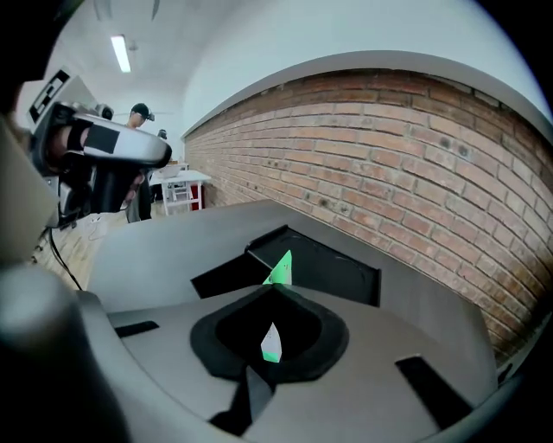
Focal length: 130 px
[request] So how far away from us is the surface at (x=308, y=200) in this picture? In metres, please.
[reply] 0.620 metres
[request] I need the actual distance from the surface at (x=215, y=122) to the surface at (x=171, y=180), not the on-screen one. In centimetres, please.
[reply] 83.4 centimetres
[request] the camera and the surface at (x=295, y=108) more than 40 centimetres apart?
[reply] Yes
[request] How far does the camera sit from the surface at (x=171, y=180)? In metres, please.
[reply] 1.033 metres
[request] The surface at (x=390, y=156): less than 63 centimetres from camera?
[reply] Yes
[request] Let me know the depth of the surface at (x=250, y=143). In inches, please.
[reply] 33.9 inches
